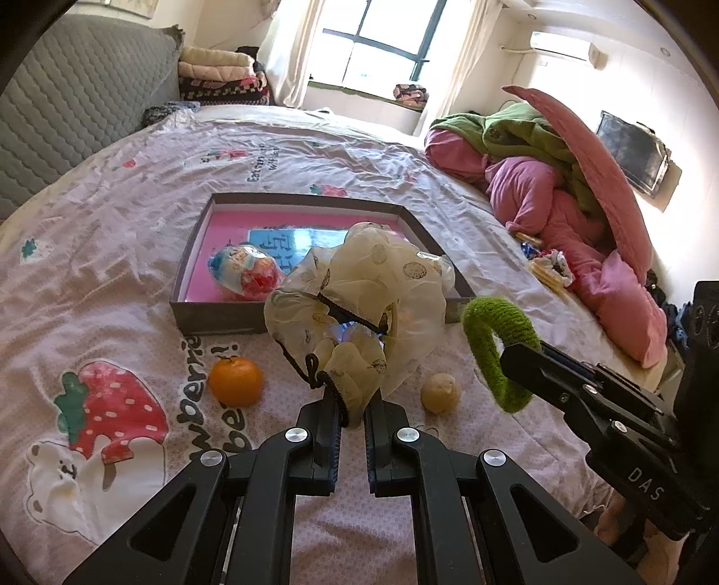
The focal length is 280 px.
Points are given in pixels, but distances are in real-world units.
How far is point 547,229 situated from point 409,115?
2.707m

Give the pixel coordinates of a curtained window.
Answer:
[382, 50]

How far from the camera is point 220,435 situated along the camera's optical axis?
0.513 ft

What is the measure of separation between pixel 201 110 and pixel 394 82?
214.3cm

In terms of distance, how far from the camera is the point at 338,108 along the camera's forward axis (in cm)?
227.4

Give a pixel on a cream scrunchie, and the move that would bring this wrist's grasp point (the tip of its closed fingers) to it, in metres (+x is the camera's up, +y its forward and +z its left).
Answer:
(360,288), offset (0.042, -0.028, -0.002)

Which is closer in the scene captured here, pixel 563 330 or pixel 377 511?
pixel 377 511

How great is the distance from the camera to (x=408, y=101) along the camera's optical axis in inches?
91.26

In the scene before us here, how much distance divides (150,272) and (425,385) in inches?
11.62

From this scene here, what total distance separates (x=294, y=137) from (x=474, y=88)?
2.957 meters

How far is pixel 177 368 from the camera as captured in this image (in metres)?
0.178

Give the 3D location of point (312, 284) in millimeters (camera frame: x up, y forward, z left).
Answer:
(9, 106, 17)

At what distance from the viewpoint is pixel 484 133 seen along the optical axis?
770 millimetres

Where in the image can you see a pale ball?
(441, 393)

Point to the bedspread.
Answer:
[113,234]

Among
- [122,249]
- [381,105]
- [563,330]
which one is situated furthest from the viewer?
[381,105]

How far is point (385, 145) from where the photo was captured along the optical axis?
868mm

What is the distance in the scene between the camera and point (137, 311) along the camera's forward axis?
7.92 inches

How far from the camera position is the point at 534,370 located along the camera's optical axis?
10.9cm

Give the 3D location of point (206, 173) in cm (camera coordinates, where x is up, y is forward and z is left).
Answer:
(25.2, 42.0, 27.9)

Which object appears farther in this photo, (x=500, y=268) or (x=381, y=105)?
(x=381, y=105)
